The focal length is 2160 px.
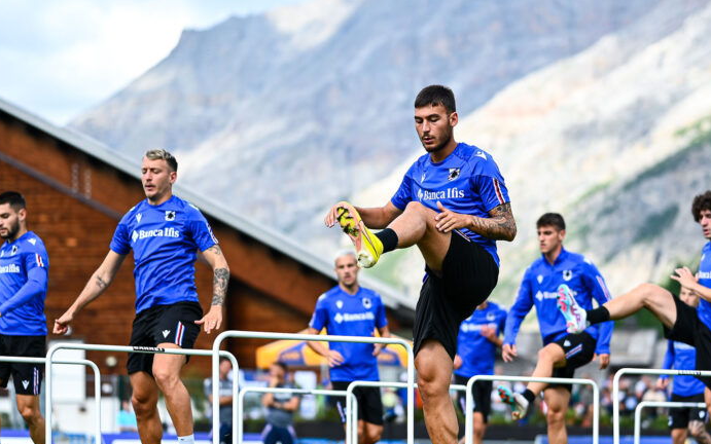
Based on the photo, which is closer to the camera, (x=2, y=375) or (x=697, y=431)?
(x=2, y=375)

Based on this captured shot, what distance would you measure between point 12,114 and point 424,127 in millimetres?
39525

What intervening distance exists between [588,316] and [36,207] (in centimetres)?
3546

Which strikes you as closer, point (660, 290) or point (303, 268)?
point (660, 290)

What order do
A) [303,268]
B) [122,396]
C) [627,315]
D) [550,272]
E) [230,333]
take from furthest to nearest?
[303,268] > [122,396] > [550,272] > [627,315] > [230,333]

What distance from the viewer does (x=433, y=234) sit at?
488 inches

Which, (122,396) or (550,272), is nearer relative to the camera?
(550,272)

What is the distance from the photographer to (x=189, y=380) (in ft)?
141

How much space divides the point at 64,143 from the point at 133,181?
6.60 ft

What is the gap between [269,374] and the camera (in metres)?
43.8

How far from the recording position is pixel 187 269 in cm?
1707

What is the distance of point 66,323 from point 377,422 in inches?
296

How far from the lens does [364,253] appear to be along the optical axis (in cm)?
1144

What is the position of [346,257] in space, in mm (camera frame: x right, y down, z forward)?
(-105, 401, 24374)

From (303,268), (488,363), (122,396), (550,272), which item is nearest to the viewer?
(550,272)

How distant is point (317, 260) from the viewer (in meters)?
49.2

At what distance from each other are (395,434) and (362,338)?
2791 cm

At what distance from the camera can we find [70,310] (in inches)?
653

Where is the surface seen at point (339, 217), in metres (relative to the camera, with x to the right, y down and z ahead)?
(-0.09, -0.03, 11.67)

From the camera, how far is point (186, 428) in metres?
16.1

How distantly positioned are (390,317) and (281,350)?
35.6 feet

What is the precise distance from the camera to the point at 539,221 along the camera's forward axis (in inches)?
839

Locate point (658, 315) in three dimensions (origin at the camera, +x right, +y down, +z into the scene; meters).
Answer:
(2.54, 0.78, 18.05)
